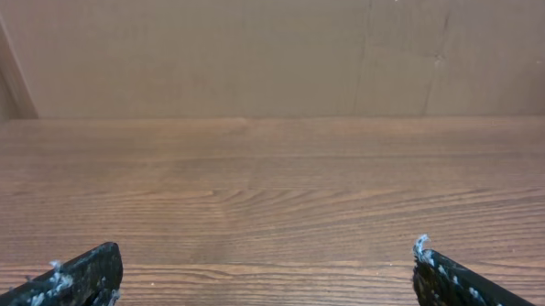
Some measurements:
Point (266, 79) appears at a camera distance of 589 millimetres.
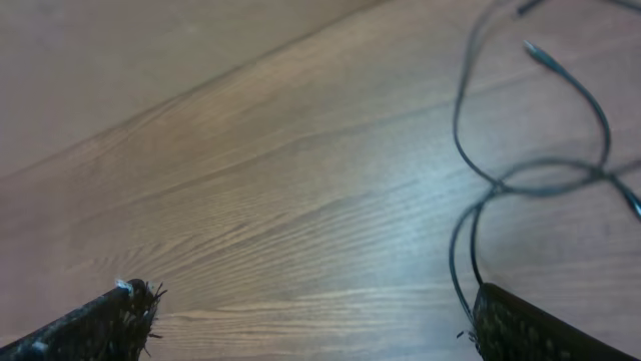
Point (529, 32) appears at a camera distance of 370 millimetres.
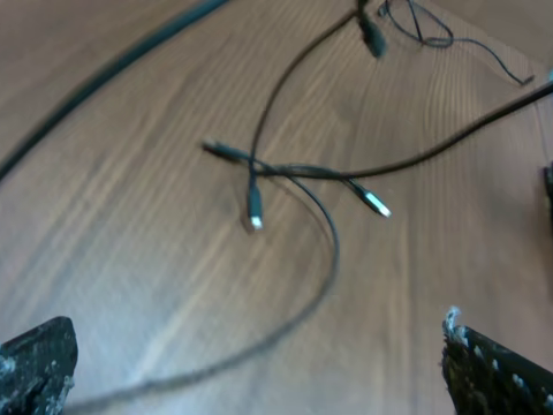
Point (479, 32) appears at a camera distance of 799 millimetres.
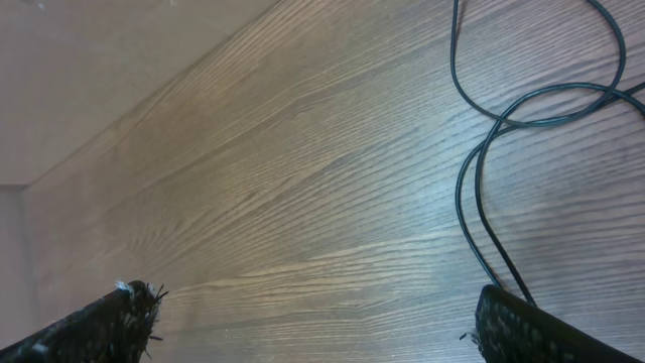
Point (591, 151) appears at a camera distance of 309 millimetres.
